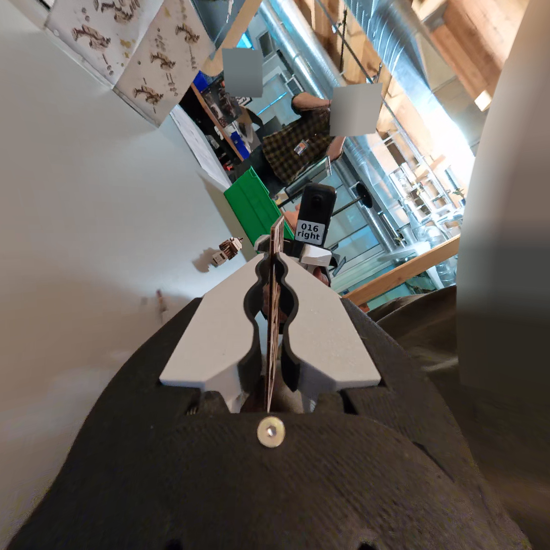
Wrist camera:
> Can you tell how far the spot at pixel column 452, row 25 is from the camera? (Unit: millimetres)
2584
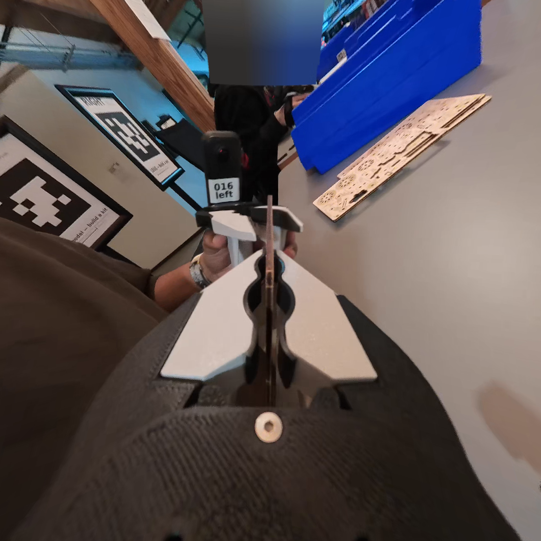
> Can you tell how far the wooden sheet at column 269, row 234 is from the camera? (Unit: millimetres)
134
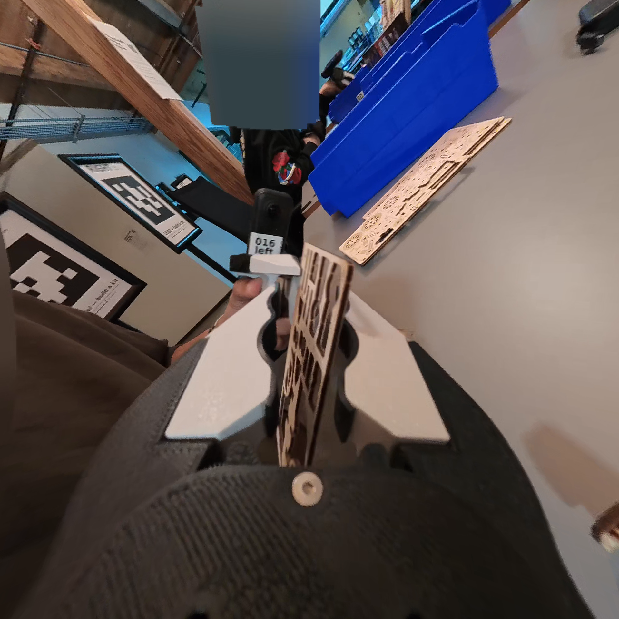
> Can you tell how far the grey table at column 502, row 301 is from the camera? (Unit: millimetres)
175
